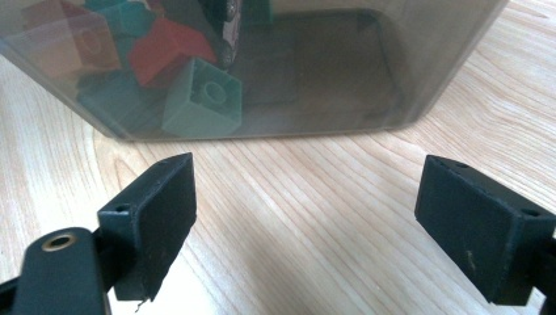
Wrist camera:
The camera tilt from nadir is 35°.
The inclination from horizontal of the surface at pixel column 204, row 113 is 86°.
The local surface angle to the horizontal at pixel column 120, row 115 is 87°.
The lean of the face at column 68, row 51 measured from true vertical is 5°.
